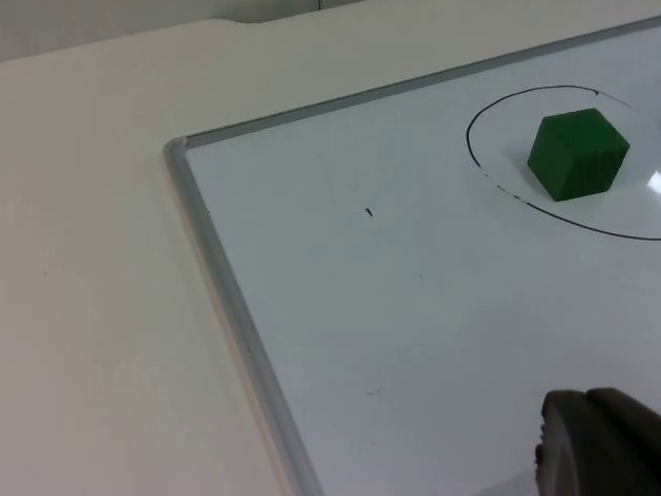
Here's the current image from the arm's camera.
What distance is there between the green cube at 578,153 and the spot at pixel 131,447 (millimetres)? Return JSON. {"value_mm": 379}
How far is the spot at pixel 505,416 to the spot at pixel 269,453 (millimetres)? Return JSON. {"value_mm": 148}
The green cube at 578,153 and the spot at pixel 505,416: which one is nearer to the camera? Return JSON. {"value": "spot at pixel 505,416"}
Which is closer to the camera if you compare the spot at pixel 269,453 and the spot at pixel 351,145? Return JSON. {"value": "spot at pixel 269,453"}
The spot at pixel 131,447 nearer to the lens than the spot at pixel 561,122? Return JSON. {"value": true}
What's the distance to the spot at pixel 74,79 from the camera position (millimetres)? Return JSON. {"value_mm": 654}
